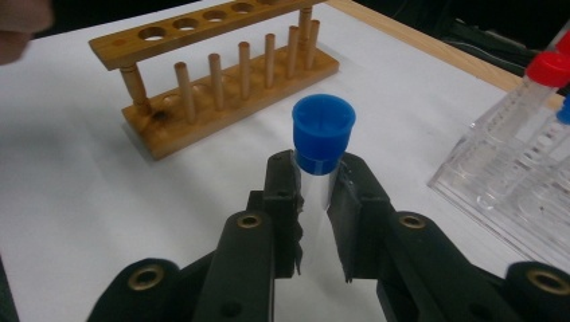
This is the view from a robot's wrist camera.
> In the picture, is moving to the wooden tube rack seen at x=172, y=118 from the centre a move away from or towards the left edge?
towards
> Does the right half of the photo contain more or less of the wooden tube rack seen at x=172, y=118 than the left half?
less
